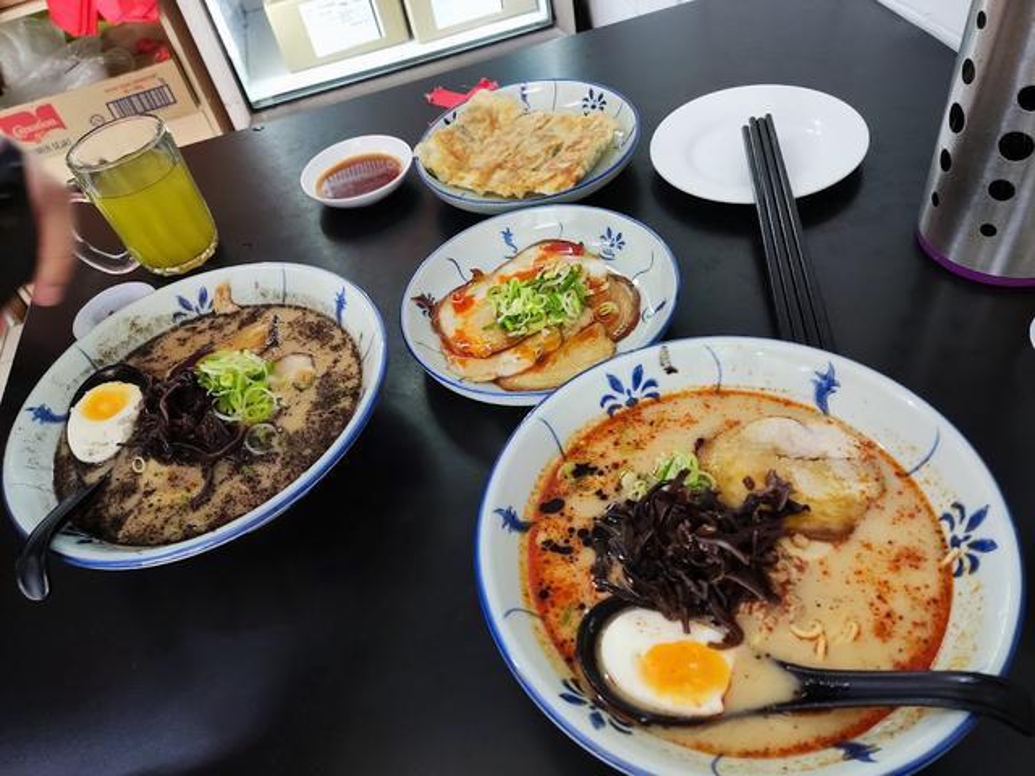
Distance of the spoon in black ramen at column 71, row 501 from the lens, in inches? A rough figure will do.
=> Its depth is about 18in.
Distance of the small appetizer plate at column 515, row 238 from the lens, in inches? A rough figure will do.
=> Its depth is about 24in.
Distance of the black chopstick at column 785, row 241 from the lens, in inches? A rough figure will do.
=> Its depth is about 21in.
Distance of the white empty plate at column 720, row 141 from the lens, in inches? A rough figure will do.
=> Its depth is about 26in.
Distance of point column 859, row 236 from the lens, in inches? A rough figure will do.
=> Its depth is about 22in.
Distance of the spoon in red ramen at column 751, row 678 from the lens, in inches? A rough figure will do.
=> Its depth is about 15in.
